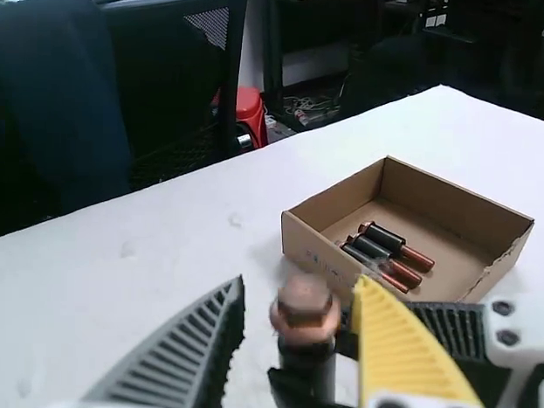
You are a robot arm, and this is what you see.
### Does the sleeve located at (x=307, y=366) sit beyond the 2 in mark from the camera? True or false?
True.

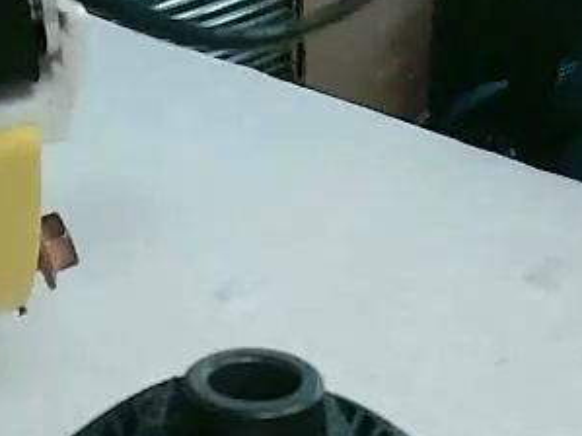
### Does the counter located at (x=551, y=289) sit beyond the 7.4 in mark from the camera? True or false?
True.

